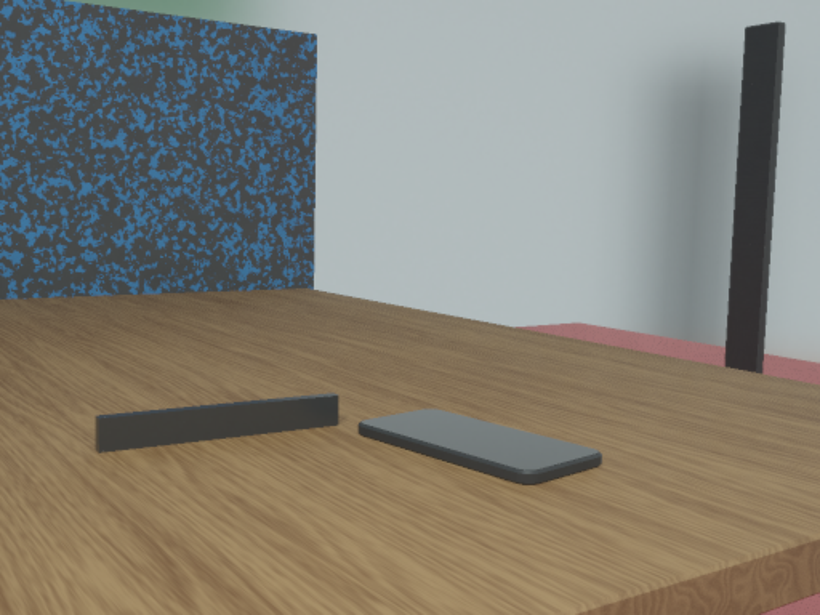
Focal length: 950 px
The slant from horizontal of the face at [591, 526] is 0 degrees.
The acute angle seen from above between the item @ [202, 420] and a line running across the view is 31 degrees.
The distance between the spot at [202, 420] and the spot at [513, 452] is 7.5 in.
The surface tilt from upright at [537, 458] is 90 degrees.
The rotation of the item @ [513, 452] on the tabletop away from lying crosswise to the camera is 47 degrees.
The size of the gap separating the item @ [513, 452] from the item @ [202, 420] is 0.9 in.
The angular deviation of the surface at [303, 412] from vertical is 0 degrees.
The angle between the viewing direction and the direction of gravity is 84 degrees.
